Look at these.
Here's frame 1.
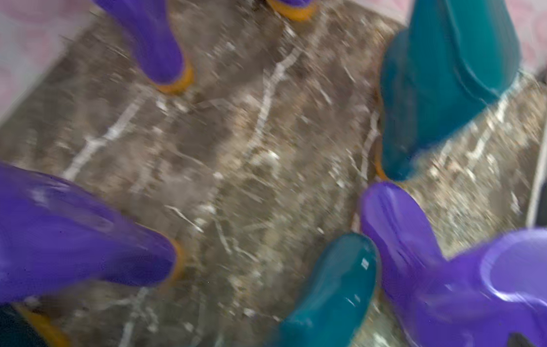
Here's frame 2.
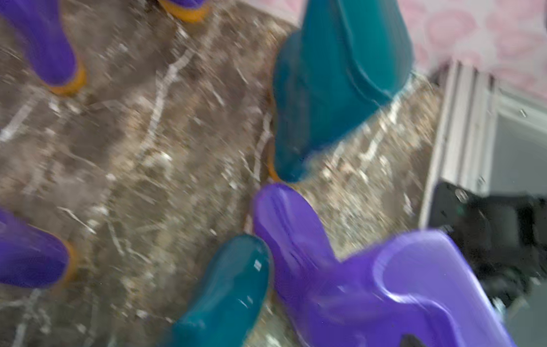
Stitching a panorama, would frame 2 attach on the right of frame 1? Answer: yes
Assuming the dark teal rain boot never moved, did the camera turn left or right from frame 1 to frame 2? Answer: right
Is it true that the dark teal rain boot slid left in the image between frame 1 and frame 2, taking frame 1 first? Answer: yes
